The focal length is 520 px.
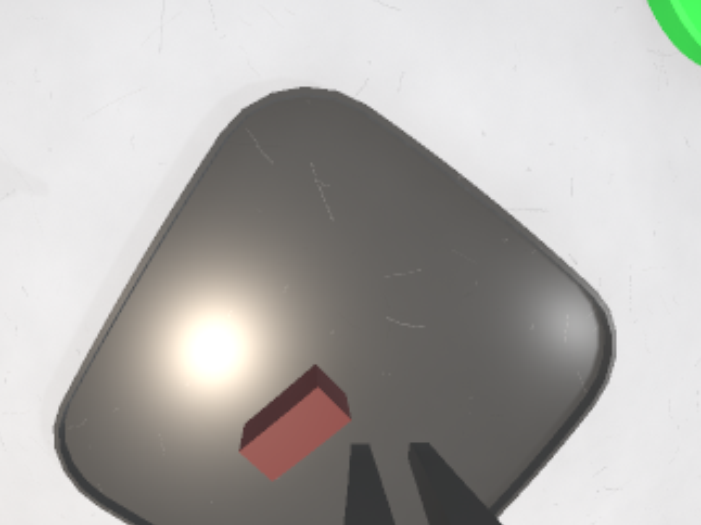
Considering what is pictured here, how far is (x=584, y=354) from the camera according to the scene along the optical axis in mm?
238

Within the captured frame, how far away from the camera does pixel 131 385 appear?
0.716ft

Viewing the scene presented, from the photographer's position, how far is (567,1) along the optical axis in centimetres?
21.1

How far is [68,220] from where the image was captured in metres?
0.20

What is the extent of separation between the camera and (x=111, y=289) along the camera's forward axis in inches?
8.38

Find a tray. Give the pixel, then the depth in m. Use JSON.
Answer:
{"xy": [346, 298], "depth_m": 0.221}

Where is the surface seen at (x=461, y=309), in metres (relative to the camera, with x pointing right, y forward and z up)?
(0.049, 0.227, -0.020)

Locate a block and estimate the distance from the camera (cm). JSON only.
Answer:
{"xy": [294, 424], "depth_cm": 20.2}

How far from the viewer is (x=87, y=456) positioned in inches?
8.76

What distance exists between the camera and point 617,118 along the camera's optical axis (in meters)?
0.22

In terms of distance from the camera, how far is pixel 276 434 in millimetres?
202
